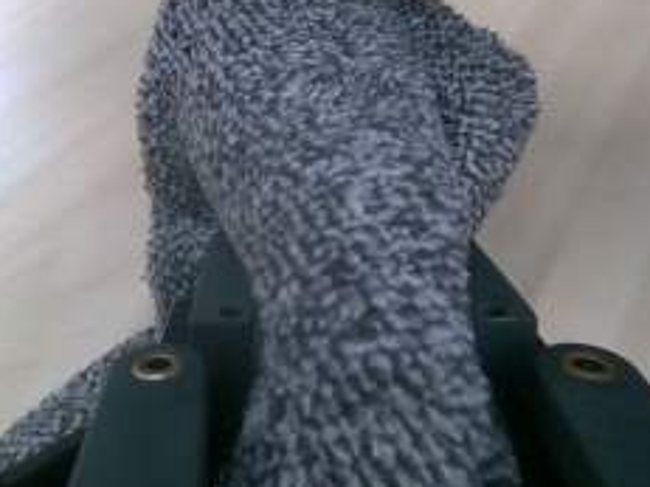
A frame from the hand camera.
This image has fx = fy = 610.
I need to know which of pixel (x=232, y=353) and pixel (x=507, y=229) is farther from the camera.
pixel (x=507, y=229)
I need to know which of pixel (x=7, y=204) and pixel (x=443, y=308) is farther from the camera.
pixel (x=7, y=204)
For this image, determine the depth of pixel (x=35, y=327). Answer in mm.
167 mm
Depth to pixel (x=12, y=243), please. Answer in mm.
182 mm
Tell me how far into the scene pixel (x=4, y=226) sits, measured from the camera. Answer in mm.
185 mm
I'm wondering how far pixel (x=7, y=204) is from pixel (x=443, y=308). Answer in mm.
173 mm
